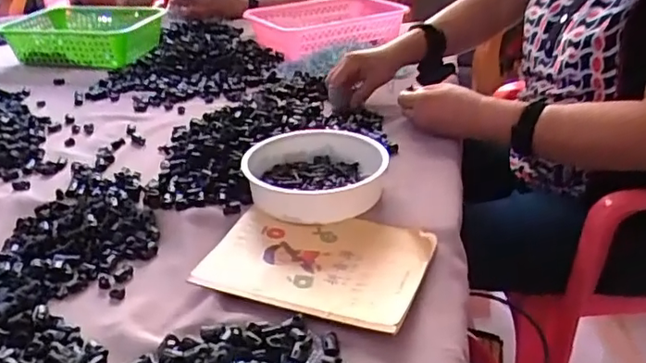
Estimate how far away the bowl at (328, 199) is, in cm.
66.9
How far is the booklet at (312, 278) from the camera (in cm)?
56.7
